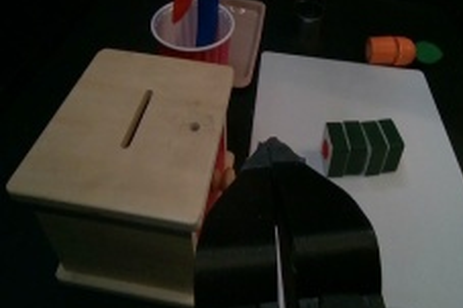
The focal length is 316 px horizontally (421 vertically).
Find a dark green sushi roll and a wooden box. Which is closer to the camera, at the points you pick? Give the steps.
Dark green sushi roll: pixel (364, 147), depth ≈ 36.8 cm
Wooden box: pixel (123, 151), depth ≈ 26.4 cm
Comparison: 26.4 < 36.8
Closer to the camera: wooden box
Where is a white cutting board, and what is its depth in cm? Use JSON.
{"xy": [418, 221], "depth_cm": 36.7}
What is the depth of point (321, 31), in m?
0.608
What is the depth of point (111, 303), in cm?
30.4
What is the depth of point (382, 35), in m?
0.612
